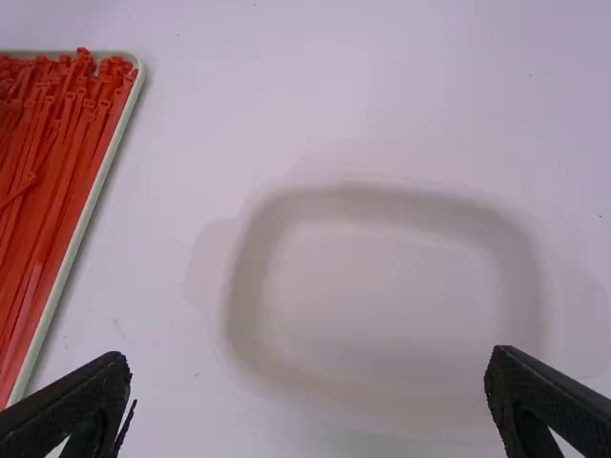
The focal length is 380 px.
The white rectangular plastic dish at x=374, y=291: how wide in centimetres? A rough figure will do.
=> 19
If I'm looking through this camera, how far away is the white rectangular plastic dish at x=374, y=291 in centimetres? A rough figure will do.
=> 25
